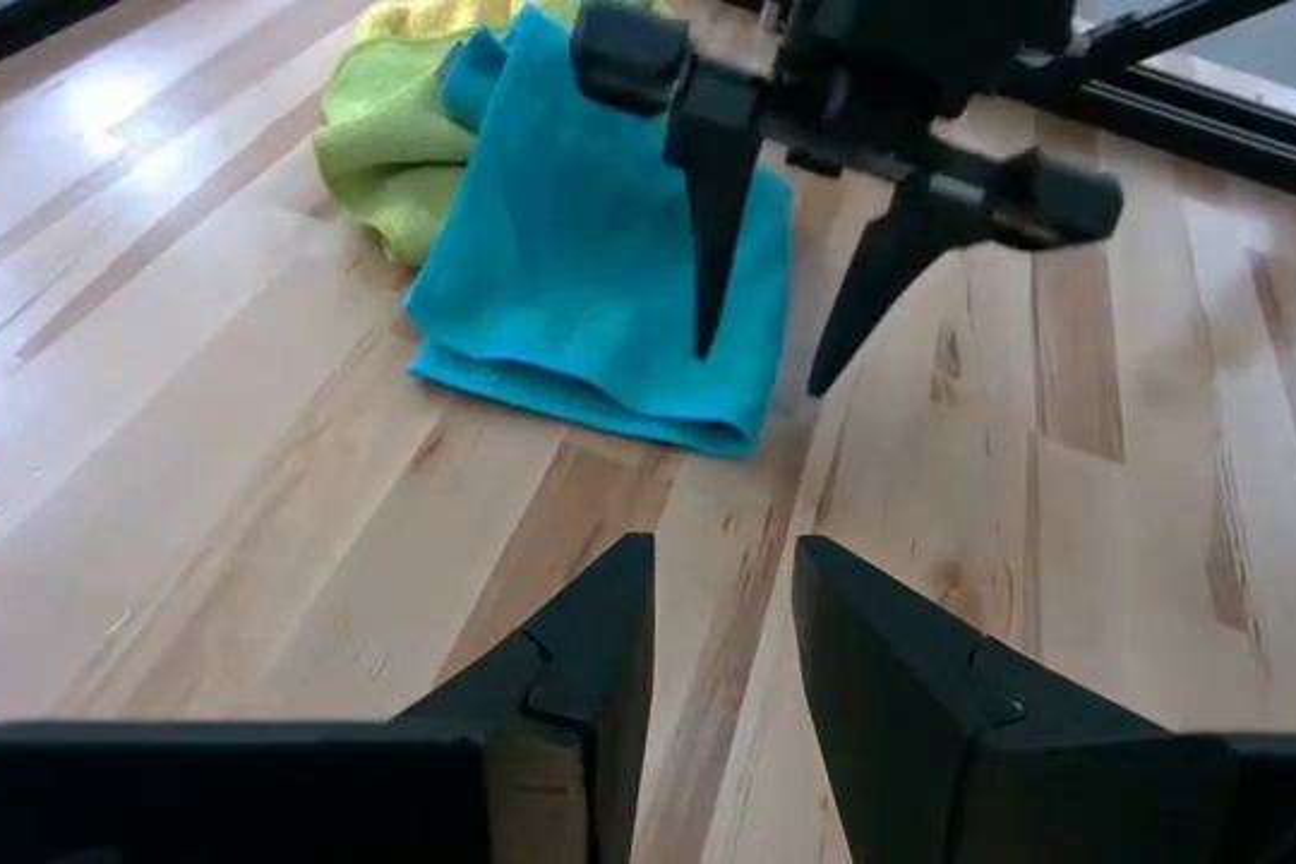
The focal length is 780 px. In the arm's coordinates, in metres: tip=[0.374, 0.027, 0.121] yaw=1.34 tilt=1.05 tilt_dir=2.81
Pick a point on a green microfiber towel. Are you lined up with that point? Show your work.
Green microfiber towel: at (390, 147)
Going straight down, the gripper lands at: (622, 810)
Offset right in the image ≈ -0.108 m
Offset up in the image ≈ 0.231 m
Image right, in the arm's axes = (cos(yaw), sin(yaw)) = (cos(1.34), sin(1.34)) = (0.229, 0.973)
Image up, in the arm's axes = (-sin(yaw), cos(yaw)) = (-0.973, 0.229)
Move = offset right × image right + offset up × image up = -0.108 × (0.229, 0.973) + 0.231 × (-0.973, 0.229) = (-0.249, -0.052) m
New position = tip + move = (0.374, 0.027) + (-0.249, -0.052) = (0.125, -0.025) m
Distance to move = √((-0.249)² + (-0.052)²) = 0.254 m
Lined up (within 0.02 m)? 0.254 ≥ 0.02, so no
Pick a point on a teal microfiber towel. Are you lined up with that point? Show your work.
Teal microfiber towel: at (550, 301)
Going straight down, the gripper lands at: (622, 810)
Offset right in the image ≈ -0.037 m
Offset up in the image ≈ 0.181 m
Image right, in the arm's axes = (cos(yaw), sin(yaw)) = (cos(1.34), sin(1.34)) = (0.229, 0.973)
Image up, in the arm's axes = (-sin(yaw), cos(yaw)) = (-0.973, 0.229)
Move = offset right × image right + offset up × image up = -0.037 × (0.229, 0.973) + 0.181 × (-0.973, 0.229) = (-0.185, 0.005) m
New position = tip + move = (0.374, 0.027) + (-0.185, 0.005) = (0.189, 0.032) m
Distance to move = √((-0.185)² + 0.005²) = 0.185 m
Lined up (within 0.02 m)? 0.185 ≥ 0.02, so no
